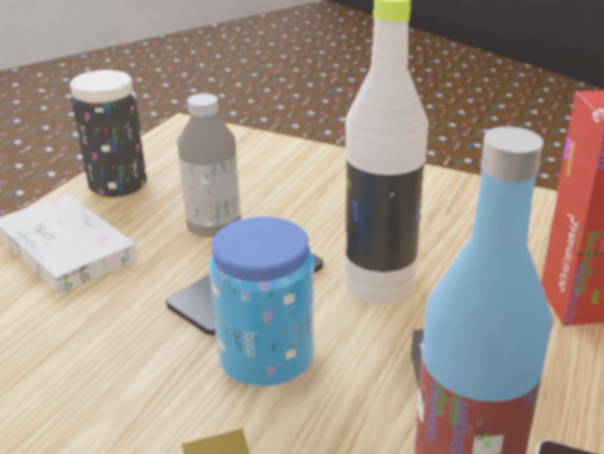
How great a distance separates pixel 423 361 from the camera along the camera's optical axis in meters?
0.450

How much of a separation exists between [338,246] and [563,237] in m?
0.257

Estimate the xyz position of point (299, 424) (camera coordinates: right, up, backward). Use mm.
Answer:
(-1, -163, -607)

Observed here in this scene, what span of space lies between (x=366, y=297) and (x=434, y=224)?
0.568 feet

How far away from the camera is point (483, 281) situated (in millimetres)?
395

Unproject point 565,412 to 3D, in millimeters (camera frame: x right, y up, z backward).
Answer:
(224, -159, -604)

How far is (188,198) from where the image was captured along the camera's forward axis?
831 mm

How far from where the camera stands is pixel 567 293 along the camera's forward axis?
2.229 ft

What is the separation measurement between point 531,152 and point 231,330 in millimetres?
334

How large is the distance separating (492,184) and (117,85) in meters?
0.601

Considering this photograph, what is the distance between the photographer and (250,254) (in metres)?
0.591

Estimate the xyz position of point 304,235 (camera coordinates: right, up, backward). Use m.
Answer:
(0.003, -0.007, -0.613)

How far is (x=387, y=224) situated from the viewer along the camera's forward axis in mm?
684

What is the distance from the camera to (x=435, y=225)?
0.859 m

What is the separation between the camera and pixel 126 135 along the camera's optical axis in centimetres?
89.0

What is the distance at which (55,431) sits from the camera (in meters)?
0.614
